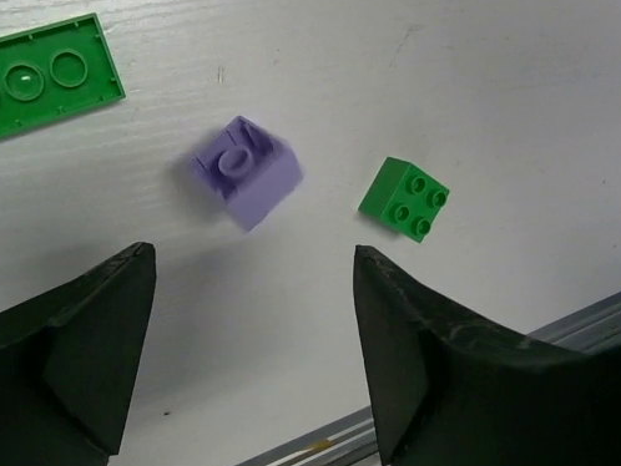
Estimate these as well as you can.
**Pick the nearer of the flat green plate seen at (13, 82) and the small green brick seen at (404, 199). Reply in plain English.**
Checking the flat green plate seen at (13, 82) against the small green brick seen at (404, 199), the one with less depth is the flat green plate.

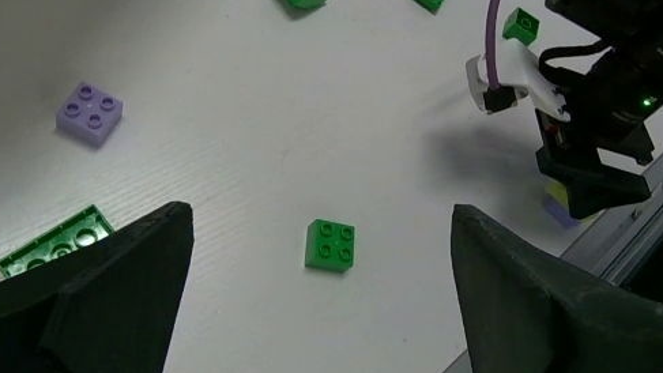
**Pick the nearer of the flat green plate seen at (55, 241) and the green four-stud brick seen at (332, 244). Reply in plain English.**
Checking the flat green plate seen at (55, 241) against the green four-stud brick seen at (332, 244), the one with less depth is the flat green plate.

